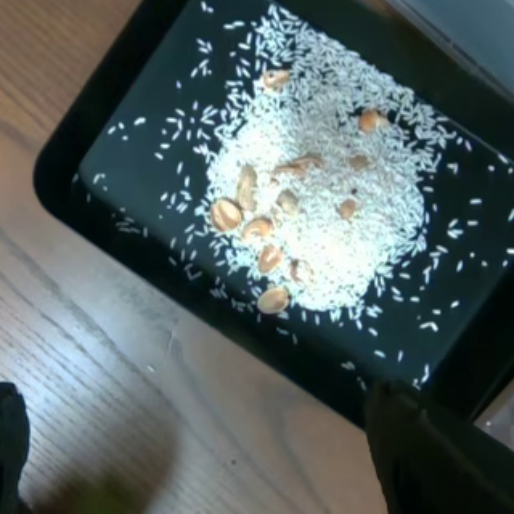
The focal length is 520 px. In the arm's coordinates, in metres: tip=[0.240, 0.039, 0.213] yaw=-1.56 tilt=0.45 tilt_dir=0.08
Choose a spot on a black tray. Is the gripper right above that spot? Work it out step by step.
Black tray: pixel (495, 336)
Going straight down, the gripper lands at: (200, 280)
Offset right in the image ≈ 0.167 m
Offset up in the image ≈ -0.027 m
Image right, in the arm's axes = (cos(yaw), sin(yaw)) = (cos(-1.56), sin(-1.56)) = (0.011, -1.000)
Image up, in the arm's axes = (-sin(yaw), cos(yaw)) = (1.000, 0.011)
Move = offset right × image right + offset up × image up = 0.167 × (0.011, -1.000) + (-0.027) × (1.000, 0.011) = (-0.025, -0.167) m
Goal = tip + move = (0.240, 0.039) + (-0.025, -0.167) = (0.215, -0.128) m
Distance to move = √((-0.025)² + (-0.167)²) = 0.169 m
Lined up (within 0.02 m)? 0.169 ≥ 0.02, so no
